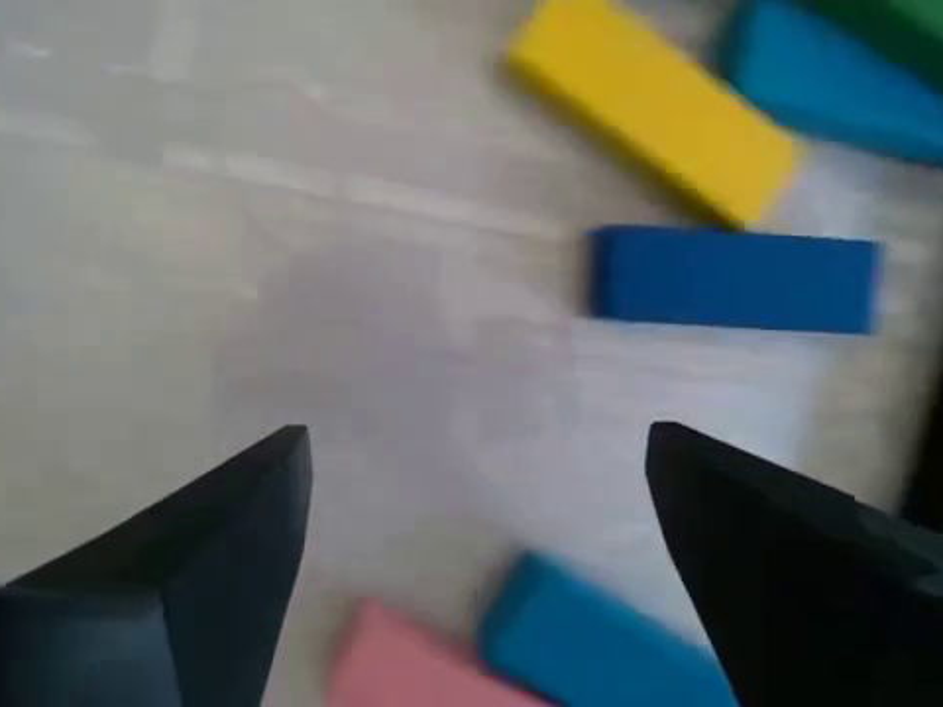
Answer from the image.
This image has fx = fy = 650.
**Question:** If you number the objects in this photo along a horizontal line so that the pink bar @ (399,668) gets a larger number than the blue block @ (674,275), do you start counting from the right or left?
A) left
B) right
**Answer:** B) right

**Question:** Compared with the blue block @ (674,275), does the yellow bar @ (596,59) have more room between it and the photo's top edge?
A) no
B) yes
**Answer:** A) no

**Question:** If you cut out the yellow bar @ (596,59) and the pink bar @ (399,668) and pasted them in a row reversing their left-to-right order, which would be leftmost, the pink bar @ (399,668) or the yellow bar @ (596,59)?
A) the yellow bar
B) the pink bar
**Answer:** A) the yellow bar

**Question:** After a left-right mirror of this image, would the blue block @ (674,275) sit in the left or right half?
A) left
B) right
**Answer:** A) left

